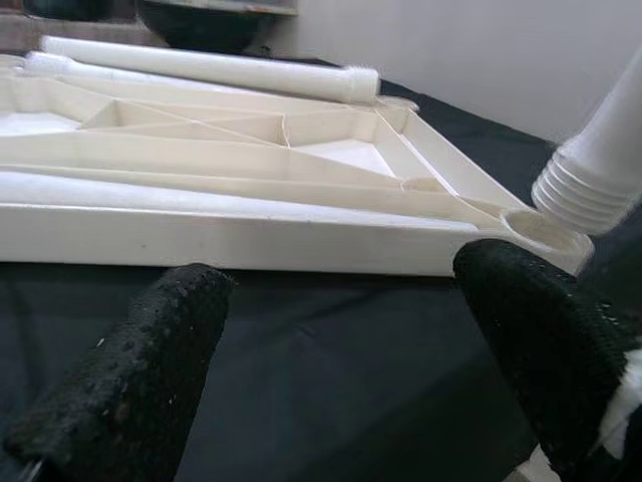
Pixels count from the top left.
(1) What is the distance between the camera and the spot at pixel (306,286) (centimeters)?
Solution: Close to 24.3 centimeters.
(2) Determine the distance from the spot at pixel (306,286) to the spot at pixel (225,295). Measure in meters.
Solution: Close to 0.145 meters.
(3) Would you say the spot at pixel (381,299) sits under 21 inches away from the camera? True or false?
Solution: true
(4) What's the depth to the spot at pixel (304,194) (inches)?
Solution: It's 10.9 inches away.
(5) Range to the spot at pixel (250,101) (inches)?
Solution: It's roughly 18.6 inches from the lens.
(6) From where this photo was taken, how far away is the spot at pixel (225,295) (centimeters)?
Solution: About 9.9 centimeters.
